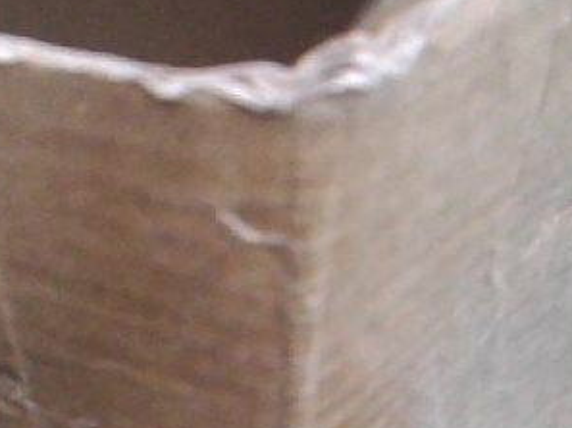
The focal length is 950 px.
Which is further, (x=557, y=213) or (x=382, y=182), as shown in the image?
(x=557, y=213)

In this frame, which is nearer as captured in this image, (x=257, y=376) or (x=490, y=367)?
(x=257, y=376)

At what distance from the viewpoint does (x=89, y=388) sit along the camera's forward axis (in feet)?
0.332

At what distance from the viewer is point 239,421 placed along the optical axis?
9.4 cm

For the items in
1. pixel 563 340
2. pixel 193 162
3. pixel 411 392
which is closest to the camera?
pixel 193 162

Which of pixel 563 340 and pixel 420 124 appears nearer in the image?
pixel 420 124

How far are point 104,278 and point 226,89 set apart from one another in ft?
0.085

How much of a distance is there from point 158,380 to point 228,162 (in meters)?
0.028

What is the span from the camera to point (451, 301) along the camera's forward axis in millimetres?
113

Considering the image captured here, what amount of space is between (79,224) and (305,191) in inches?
0.94

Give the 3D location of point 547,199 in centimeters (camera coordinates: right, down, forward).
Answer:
(3.2, -0.2, 12.5)

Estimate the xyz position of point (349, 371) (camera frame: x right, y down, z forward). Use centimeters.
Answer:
(0.6, 1.6, 9.7)

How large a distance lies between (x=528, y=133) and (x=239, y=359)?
4.4 centimetres

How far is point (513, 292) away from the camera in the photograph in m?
0.129

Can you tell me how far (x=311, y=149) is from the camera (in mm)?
78

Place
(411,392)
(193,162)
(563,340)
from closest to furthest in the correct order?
(193,162) → (411,392) → (563,340)

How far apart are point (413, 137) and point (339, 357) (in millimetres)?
22

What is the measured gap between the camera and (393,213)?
0.092m

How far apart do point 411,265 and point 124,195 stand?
32mm

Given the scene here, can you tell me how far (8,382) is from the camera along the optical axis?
0.107 metres

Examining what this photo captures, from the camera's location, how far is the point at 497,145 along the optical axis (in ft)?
0.347

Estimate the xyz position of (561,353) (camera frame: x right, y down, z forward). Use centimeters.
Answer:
(4.3, 2.2, 15.8)

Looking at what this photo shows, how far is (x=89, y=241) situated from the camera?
3.57 inches
